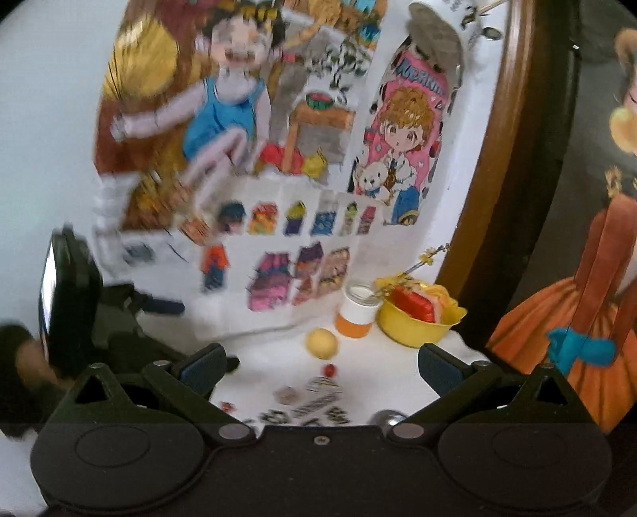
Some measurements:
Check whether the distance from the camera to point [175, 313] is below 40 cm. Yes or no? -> Yes
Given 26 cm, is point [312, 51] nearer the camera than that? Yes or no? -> No
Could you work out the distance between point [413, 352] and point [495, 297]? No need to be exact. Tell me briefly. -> approx 41 cm
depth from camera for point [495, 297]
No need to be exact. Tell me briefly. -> Roughly 83 cm from the viewpoint.
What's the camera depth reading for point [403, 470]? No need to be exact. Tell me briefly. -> Looks like 4 cm.
